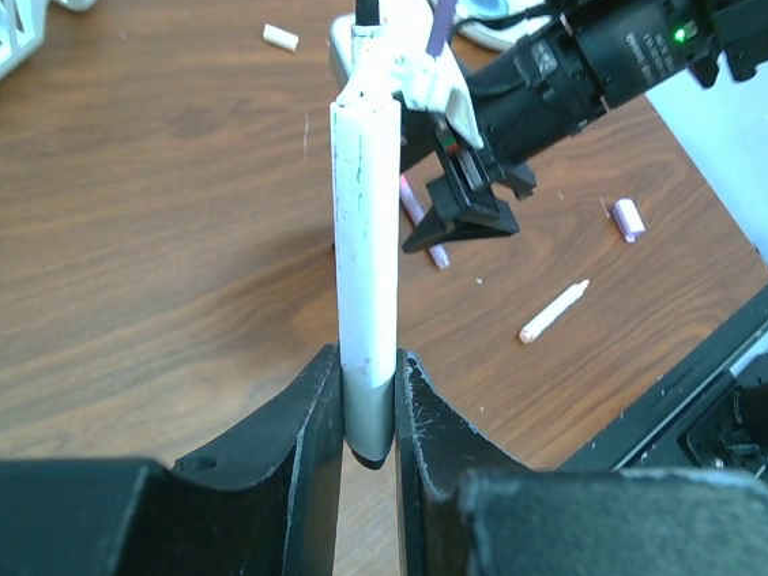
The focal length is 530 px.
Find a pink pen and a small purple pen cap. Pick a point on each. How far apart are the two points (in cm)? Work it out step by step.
Pink pen: at (410, 203), depth ~ 45.7 cm
Small purple pen cap: at (625, 211), depth ~ 57.3 cm
Offset in the image plane ~ 23.6 cm
Depth offset = 57.3 - 45.7 = 11.6 cm
Distance = sqrt(offset in the image plane**2 + depth offset**2) = sqrt(23.6**2 + 11.6**2) = 26.3 cm
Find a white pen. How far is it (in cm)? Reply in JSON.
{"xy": [571, 296], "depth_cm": 49.7}
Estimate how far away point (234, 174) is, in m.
0.406
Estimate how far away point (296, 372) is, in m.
0.363
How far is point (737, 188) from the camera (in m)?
0.735
